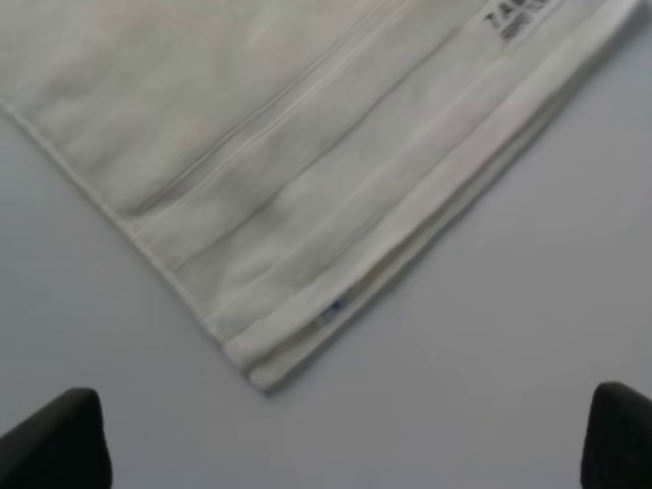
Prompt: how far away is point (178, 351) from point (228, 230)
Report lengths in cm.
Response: 6.9

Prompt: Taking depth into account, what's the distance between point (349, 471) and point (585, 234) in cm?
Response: 18.3

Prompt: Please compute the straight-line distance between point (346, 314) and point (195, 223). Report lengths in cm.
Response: 9.5

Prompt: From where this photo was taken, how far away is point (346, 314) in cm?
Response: 33.4

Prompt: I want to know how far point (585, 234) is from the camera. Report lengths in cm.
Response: 35.0

